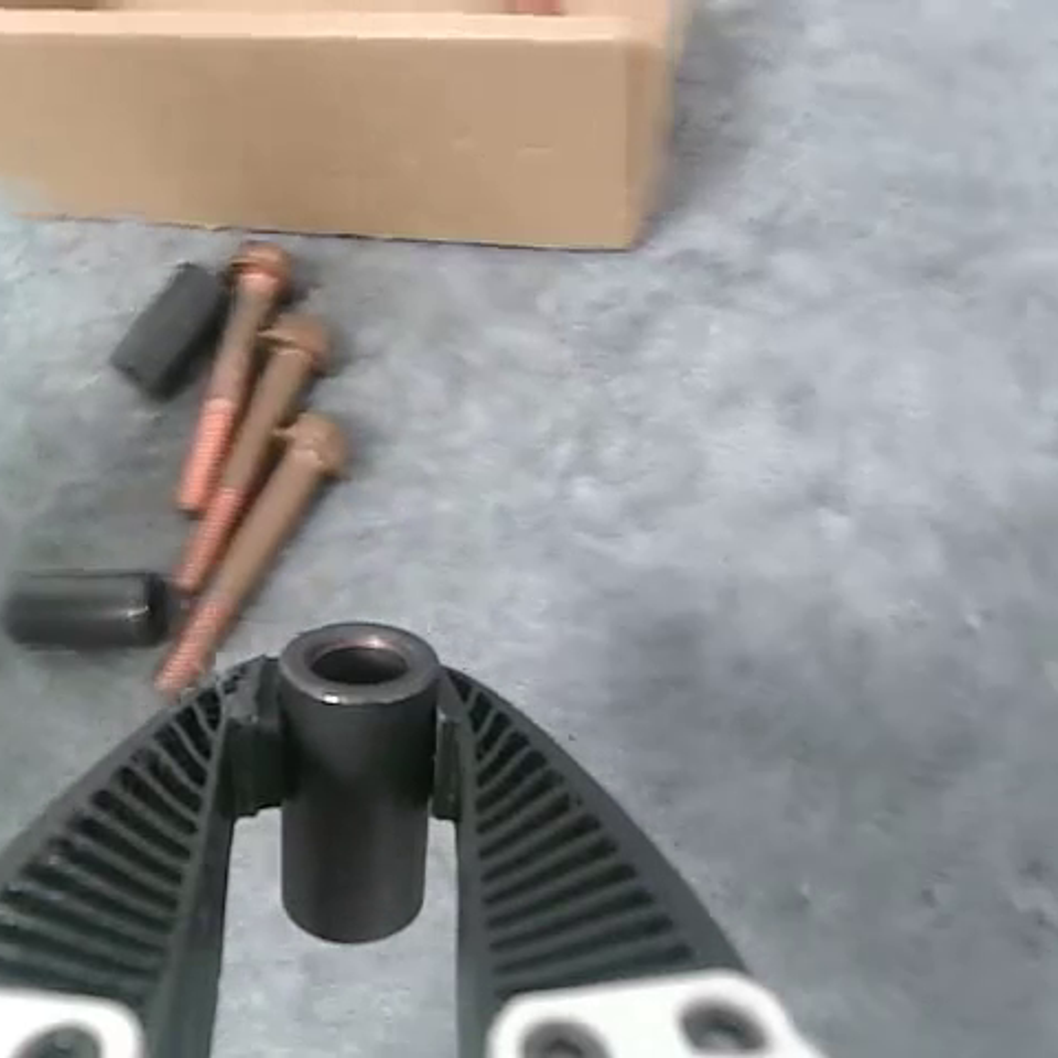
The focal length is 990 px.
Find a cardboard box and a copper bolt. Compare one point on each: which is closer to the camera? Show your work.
Cardboard box: at (415, 120), depth: about 22.6 cm
Copper bolt: at (263, 265), depth: about 25.7 cm
Comparison: 22.6 < 25.7
Answer: cardboard box
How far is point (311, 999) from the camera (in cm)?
20.2
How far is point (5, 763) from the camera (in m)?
0.233
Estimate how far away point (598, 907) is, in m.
0.089
